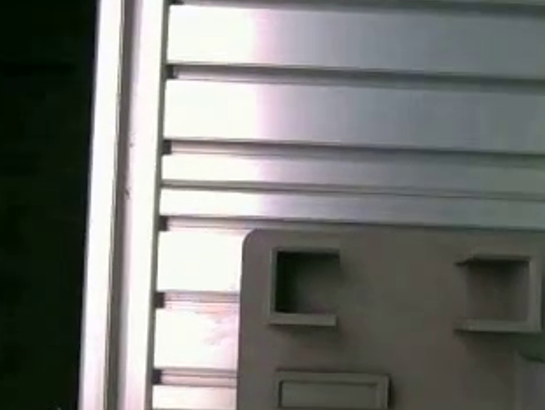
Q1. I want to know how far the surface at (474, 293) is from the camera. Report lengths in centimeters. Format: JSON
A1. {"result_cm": 34.8}

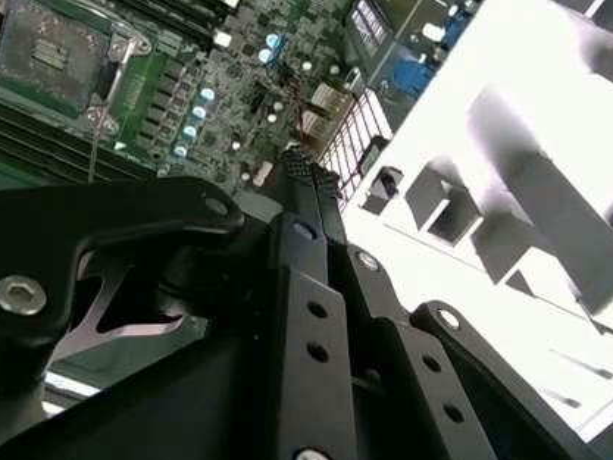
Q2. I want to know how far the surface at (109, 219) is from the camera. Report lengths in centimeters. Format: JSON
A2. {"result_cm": 9.2}

